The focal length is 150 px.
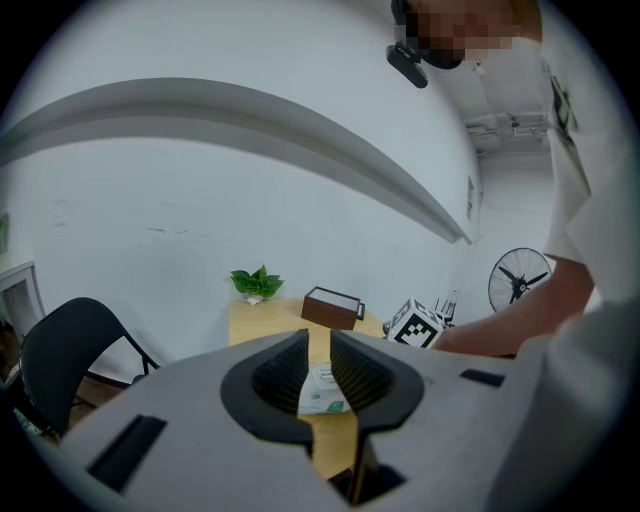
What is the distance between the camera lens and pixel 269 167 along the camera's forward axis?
54.4cm

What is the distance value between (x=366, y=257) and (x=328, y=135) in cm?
67.6

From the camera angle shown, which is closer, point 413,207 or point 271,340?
point 271,340

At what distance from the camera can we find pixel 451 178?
1.047m

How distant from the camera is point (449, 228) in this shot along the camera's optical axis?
1489 mm

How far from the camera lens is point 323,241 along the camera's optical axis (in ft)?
2.396

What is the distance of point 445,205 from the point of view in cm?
101.6

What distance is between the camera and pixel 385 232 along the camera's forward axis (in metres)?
0.926

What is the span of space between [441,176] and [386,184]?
58.5 centimetres

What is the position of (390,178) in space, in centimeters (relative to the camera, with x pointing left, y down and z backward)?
(-43.4, -47.5, -82.3)

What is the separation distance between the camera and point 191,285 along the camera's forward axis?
0.494m

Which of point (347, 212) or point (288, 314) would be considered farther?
point (347, 212)

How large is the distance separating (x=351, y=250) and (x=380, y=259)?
265 mm

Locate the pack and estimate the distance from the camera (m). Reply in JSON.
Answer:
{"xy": [323, 391], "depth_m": 0.242}

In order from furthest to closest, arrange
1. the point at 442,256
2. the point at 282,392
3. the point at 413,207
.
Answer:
the point at 442,256 → the point at 413,207 → the point at 282,392

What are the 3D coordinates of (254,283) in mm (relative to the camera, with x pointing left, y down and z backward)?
(257, 111, -558)

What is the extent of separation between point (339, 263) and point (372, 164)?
56.9cm

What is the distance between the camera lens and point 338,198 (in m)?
0.717
